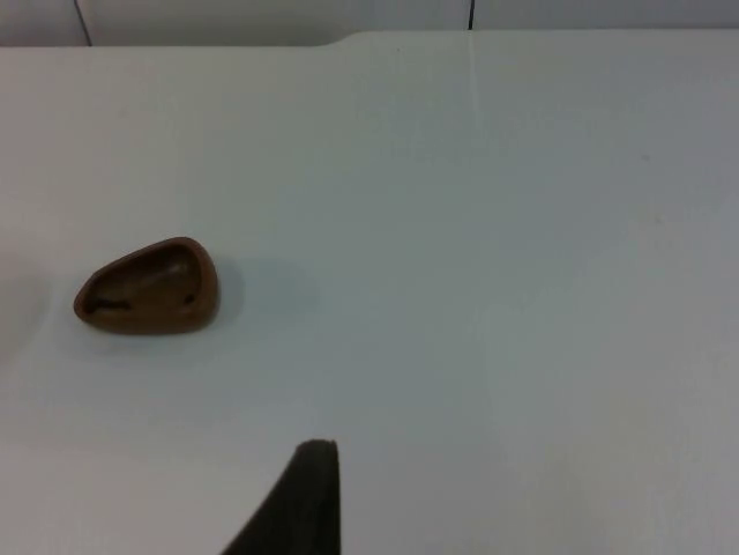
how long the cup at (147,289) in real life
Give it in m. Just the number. 0.096
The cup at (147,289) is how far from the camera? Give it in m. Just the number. 0.496
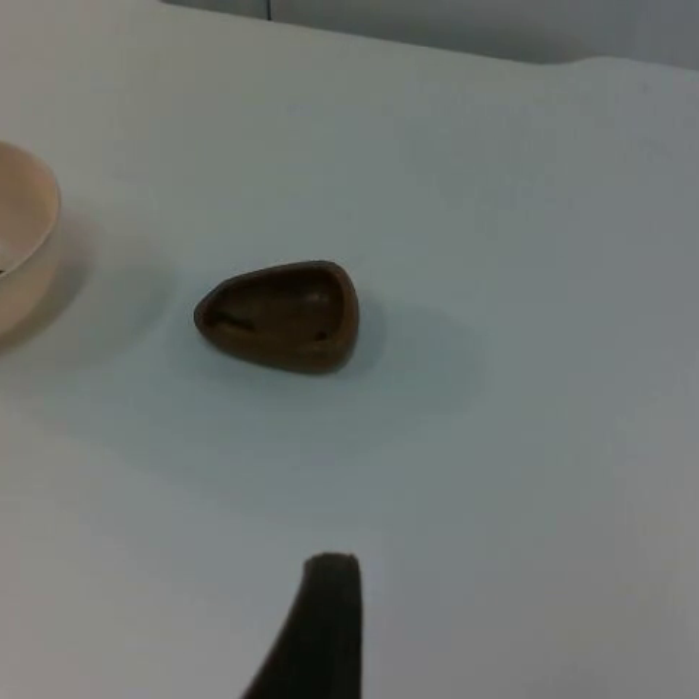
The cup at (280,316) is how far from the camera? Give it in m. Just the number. 0.522
